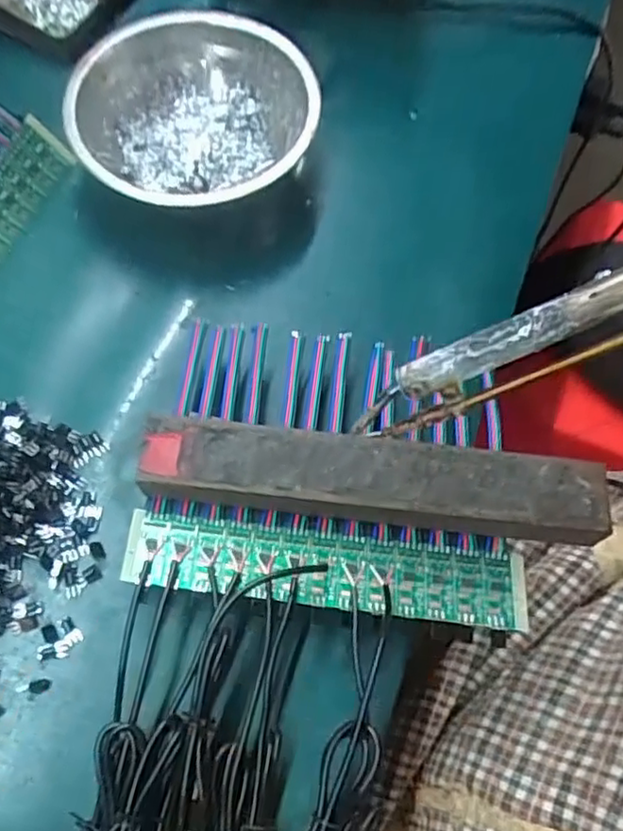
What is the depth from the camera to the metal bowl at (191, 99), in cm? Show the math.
Edge pixels: (62, 110), (321, 110)
Real size parallel to the image plane ≈ 13.5 cm
Apparent size = 321 − 62 = 259 px
Focal length ≈ 670 px
Depth = focal length × real size ÷ apparent size = 670 × 13.5 ÷ 259 = 34.9 cm
